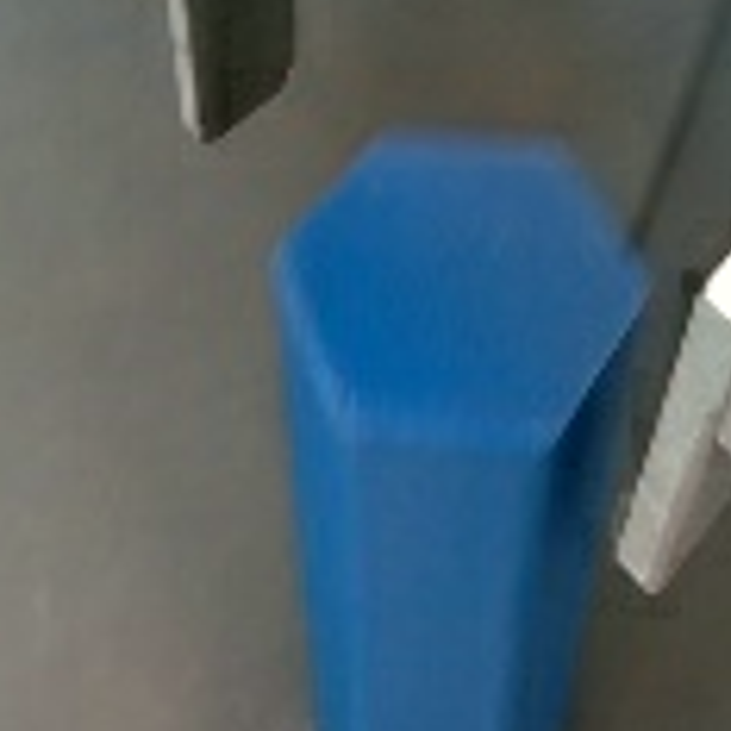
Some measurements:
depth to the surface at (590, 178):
256 mm.
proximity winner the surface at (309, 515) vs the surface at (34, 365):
The surface at (309, 515).
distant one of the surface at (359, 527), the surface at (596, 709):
The surface at (596, 709).
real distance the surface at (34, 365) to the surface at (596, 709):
147 mm.
